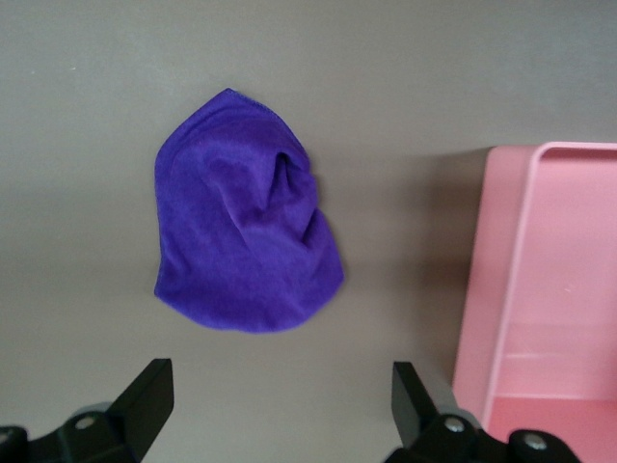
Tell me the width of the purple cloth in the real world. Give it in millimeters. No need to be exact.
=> Looks like 173 mm.
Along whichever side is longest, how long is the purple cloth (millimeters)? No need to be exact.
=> 249 mm or so.
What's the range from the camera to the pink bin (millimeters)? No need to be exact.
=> Looks like 442 mm.
